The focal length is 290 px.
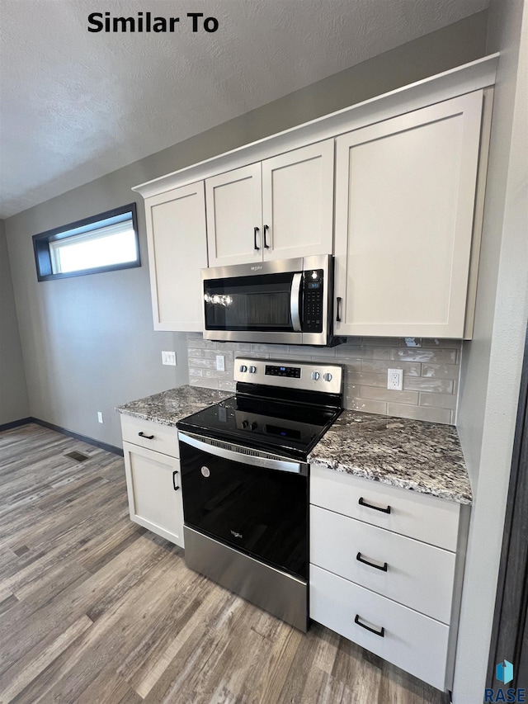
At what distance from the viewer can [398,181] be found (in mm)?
1145

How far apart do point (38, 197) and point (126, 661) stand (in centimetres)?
383

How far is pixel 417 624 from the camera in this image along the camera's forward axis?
3.44 ft

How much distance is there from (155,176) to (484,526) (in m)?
2.76

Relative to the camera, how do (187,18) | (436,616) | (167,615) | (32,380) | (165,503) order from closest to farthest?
(436,616)
(187,18)
(167,615)
(165,503)
(32,380)

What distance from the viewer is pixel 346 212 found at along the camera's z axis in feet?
4.11

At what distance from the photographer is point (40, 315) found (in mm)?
3498

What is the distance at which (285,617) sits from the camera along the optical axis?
1350mm

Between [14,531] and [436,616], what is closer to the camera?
[436,616]

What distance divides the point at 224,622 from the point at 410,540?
1023 mm

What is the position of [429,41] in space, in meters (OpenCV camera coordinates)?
(0.74, -1.38, 1.28)

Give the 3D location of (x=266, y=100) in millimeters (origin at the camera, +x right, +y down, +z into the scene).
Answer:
(17, -1465, 1673)

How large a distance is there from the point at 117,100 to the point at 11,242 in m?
2.95

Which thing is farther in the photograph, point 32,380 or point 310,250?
point 32,380

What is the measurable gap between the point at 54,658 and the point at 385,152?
2.57 meters

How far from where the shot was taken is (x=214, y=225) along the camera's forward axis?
1616mm

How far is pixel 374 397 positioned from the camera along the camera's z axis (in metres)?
1.55

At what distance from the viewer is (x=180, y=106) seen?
1.71 meters

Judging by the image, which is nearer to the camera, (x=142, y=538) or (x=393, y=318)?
(x=393, y=318)

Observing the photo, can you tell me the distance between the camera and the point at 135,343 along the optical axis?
263 centimetres

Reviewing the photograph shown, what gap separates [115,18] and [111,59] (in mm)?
220

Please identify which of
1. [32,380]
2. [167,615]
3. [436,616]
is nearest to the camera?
[436,616]

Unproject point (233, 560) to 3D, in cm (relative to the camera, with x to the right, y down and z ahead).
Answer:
(-16, 106, 146)
